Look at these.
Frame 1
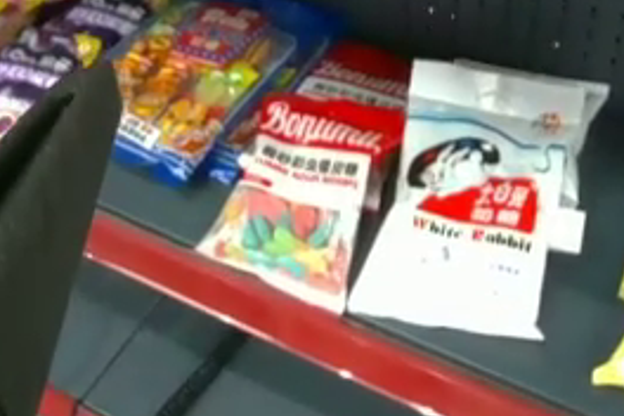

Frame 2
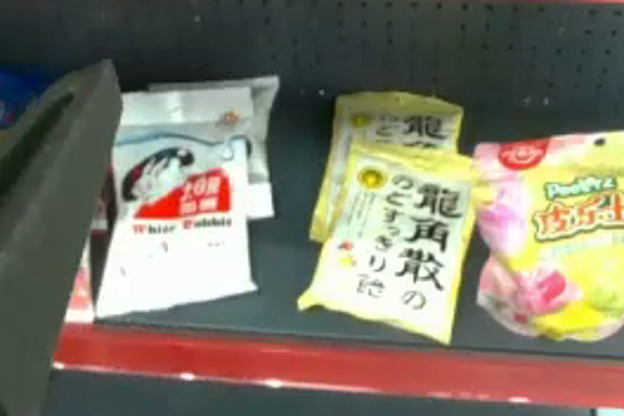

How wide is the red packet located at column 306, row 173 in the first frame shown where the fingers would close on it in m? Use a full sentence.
The estimated width of the red packet located at column 306, row 173 in the first frame shown is 0.102 m.
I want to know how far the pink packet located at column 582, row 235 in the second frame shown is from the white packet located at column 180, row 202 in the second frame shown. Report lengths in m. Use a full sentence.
The vector from the pink packet located at column 582, row 235 in the second frame shown to the white packet located at column 180, row 202 in the second frame shown has a length of 0.349 m.
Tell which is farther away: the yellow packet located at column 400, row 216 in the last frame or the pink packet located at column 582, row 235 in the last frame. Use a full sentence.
Comparing how far the yellow packet located at column 400, row 216 in the last frame and the pink packet located at column 582, row 235 in the last frame are from the camera, the farther is the yellow packet.
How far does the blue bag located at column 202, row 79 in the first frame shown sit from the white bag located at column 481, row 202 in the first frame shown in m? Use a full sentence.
A string stretched from the white bag located at column 481, row 202 in the first frame shown to the blue bag located at column 202, row 79 in the first frame shown would measure 0.278 m.
